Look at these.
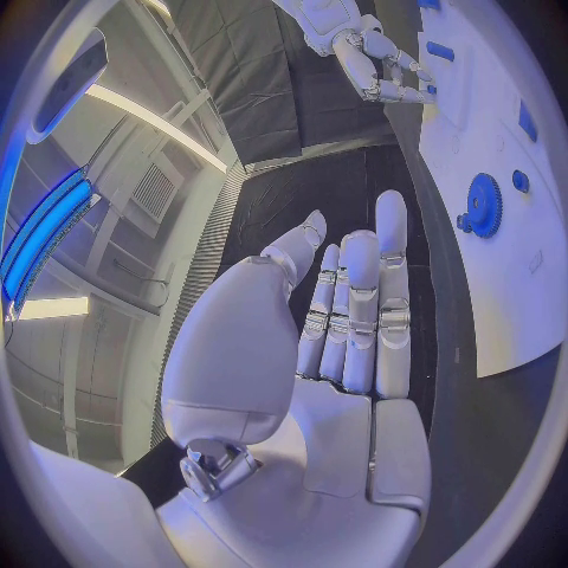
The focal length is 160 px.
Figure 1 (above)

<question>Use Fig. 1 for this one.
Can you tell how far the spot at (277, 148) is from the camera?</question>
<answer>About 121 cm.</answer>
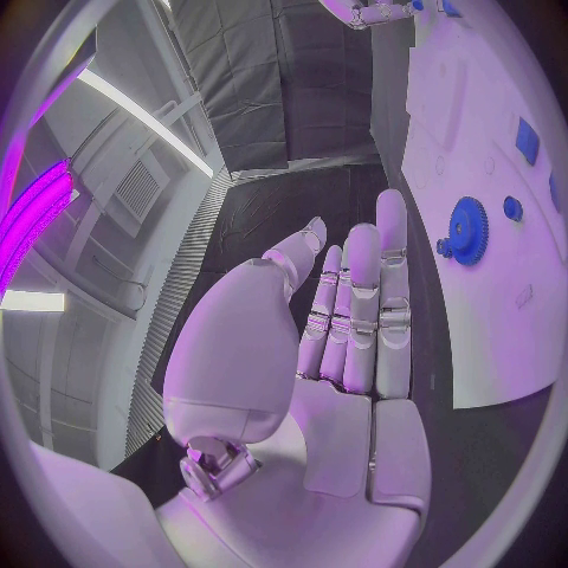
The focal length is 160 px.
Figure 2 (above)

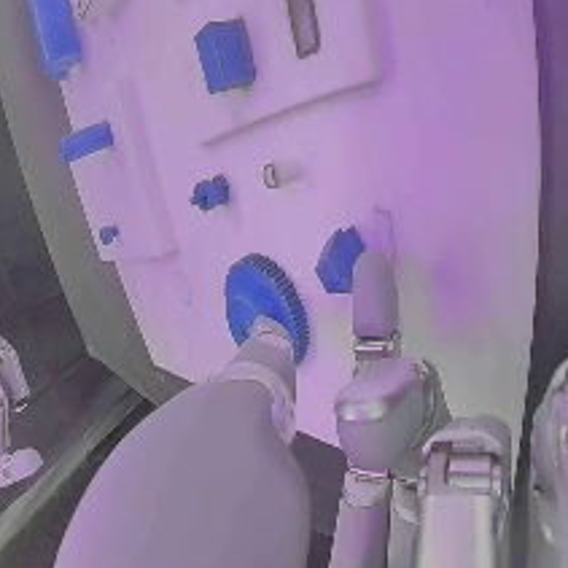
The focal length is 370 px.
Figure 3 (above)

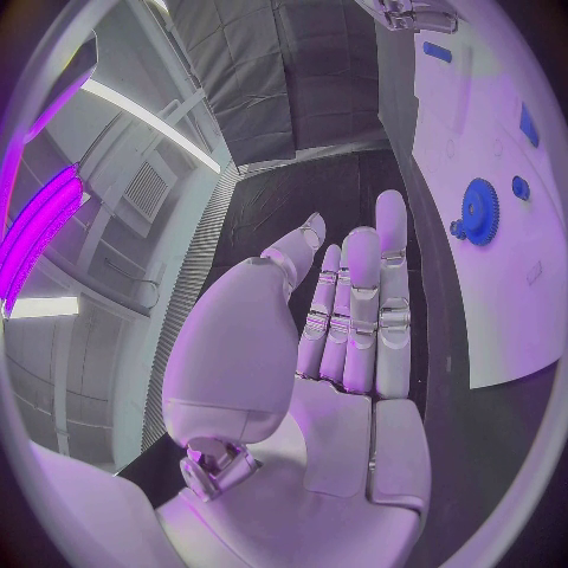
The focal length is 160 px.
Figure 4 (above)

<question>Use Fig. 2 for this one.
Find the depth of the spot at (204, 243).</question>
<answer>About 124 cm.</answer>
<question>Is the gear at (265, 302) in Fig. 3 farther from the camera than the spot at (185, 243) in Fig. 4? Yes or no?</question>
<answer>No.</answer>
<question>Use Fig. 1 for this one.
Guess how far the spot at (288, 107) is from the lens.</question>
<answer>About 88 cm.</answer>
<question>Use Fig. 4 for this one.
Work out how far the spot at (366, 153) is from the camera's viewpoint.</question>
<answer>About 89 cm.</answer>
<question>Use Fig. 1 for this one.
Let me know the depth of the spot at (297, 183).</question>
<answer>About 110 cm.</answer>
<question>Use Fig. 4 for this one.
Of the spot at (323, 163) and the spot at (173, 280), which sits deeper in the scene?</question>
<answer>The spot at (173, 280).</answer>
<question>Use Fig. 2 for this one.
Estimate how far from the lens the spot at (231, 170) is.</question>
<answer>About 137 cm.</answer>
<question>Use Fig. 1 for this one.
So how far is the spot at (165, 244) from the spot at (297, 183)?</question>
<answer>About 157 cm.</answer>
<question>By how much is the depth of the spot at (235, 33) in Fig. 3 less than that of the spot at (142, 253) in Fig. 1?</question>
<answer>123 cm.</answer>
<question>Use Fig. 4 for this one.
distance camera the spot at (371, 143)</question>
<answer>About 90 cm.</answer>
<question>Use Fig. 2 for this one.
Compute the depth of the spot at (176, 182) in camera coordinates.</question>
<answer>About 174 cm.</answer>
